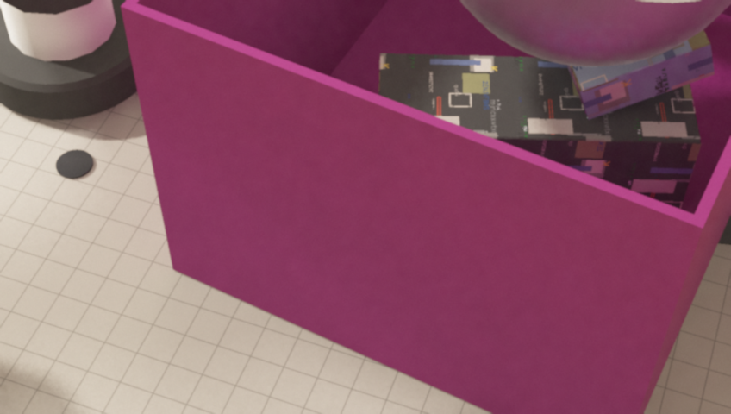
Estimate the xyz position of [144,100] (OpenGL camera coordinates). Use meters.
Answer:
(-0.119, 0.057, -0.662)

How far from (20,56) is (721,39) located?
0.508m

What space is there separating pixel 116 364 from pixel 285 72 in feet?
0.809

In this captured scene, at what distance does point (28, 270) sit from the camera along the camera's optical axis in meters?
0.783

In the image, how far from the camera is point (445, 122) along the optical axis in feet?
1.847

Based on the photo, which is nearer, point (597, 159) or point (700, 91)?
point (597, 159)

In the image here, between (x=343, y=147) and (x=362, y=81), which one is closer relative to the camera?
(x=343, y=147)

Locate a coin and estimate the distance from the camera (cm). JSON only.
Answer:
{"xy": [74, 164], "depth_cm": 83.8}

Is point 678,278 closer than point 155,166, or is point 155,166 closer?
point 678,278

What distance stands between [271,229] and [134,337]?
0.126 metres

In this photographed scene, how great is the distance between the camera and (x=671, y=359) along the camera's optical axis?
74.3 cm

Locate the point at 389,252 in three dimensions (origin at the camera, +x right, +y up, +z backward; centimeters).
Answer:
(1.3, -2.4, -65.1)

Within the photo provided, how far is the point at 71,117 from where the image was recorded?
86.1 centimetres

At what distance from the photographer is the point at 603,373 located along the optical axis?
63.5 cm

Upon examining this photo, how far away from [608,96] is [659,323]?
21.0cm

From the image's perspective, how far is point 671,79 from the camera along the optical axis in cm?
75.3

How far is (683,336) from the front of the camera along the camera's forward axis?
29.65 inches

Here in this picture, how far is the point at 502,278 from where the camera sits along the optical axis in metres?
0.619
